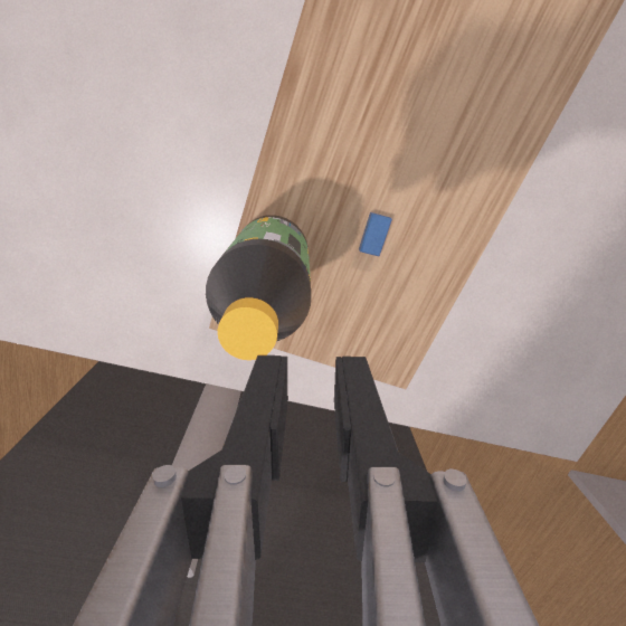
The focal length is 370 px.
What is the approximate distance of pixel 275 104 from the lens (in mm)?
300

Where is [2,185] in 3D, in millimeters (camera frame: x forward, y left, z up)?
(319, 271, 112)

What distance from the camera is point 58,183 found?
0.32m

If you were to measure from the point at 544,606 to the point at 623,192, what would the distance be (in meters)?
2.63

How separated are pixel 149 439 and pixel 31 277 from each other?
1.445 feet

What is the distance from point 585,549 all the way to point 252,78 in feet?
8.28

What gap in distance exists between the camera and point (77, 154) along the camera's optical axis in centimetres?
31.1

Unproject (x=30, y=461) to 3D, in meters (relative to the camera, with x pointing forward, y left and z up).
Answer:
(0.591, 0.457, -0.240)

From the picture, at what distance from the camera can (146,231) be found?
338 mm

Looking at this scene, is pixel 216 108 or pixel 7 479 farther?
pixel 7 479

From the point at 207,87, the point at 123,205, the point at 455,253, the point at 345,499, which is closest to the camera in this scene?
the point at 207,87

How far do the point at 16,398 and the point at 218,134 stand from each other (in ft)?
5.22

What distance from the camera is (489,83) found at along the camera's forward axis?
0.978 ft

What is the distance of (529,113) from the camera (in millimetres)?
308

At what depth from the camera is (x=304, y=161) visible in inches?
12.49

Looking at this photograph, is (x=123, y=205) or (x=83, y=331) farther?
(x=83, y=331)

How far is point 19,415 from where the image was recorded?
56.21 inches
